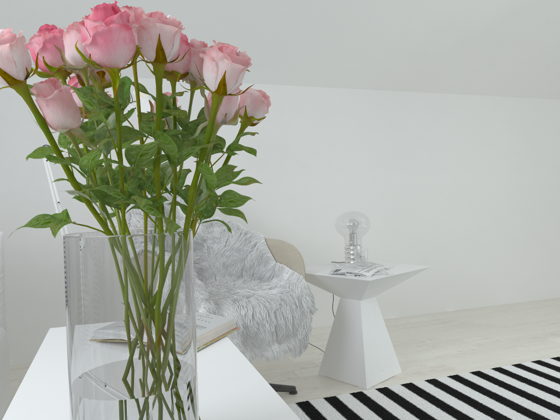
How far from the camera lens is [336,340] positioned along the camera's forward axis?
234cm

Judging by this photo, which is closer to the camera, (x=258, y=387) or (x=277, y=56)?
(x=258, y=387)

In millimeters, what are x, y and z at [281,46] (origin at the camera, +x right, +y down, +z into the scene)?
(8, -981, 2905)

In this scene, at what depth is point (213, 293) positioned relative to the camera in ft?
6.48

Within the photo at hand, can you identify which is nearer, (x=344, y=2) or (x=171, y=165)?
(x=171, y=165)

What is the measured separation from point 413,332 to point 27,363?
7.50 feet

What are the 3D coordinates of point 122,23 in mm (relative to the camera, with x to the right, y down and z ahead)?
(-164, -194, 504)

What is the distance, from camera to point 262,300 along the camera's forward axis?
193 centimetres

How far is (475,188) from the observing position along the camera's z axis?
3.70 m

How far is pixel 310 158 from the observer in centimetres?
326

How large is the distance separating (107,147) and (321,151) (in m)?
2.71

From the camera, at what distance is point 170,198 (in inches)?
95.3

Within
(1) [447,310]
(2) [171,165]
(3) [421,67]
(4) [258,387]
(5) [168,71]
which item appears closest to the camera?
(2) [171,165]

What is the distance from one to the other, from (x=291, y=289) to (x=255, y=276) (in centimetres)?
23

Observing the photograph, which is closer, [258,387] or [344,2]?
[258,387]

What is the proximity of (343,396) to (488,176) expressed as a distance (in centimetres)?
236

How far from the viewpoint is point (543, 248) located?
3926mm

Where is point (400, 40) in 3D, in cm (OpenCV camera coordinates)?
(76, -107, 305)

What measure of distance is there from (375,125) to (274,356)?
2022 millimetres

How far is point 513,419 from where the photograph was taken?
184cm

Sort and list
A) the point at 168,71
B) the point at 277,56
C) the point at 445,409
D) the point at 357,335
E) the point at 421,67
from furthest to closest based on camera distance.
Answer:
1. the point at 421,67
2. the point at 277,56
3. the point at 357,335
4. the point at 445,409
5. the point at 168,71

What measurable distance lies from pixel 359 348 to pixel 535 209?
2444mm

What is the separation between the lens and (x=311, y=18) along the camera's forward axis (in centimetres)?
277
